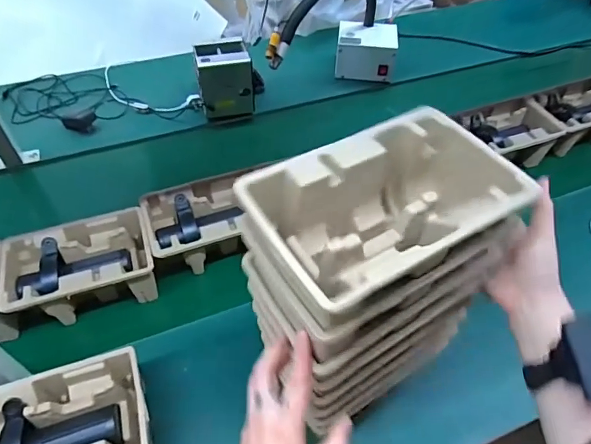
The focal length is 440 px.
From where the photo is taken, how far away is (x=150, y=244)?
721 millimetres

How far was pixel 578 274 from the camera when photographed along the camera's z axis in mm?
950

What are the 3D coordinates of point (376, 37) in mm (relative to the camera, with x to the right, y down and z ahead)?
(217, -495, 1179)

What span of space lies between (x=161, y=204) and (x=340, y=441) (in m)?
0.552

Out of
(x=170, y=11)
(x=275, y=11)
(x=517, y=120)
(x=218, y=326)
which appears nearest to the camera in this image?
(x=218, y=326)

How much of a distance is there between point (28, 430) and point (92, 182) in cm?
72.2

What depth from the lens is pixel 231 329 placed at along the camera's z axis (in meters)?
0.819

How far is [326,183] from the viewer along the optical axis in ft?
1.247

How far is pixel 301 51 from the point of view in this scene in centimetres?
120.6

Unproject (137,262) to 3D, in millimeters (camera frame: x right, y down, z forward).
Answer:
(-279, 72, 772)

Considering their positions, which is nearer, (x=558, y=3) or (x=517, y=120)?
(x=517, y=120)

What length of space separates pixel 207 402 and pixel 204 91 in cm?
67.3

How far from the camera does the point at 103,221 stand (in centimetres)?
77.1

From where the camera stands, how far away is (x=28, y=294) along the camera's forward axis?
67.0 centimetres

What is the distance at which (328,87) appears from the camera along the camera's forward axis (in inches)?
48.02

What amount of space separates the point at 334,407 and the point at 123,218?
1.677 feet

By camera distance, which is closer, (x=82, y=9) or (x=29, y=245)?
(x=29, y=245)

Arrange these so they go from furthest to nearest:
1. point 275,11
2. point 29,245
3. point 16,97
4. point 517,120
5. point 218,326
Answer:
point 275,11
point 16,97
point 517,120
point 218,326
point 29,245

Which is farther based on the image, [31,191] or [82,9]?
[82,9]

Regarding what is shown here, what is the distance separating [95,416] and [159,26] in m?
1.567

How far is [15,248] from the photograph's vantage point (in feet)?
2.370

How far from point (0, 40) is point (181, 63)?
70.6 centimetres

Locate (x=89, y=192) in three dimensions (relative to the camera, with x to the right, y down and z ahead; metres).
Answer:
(-0.545, -0.078, 1.159)
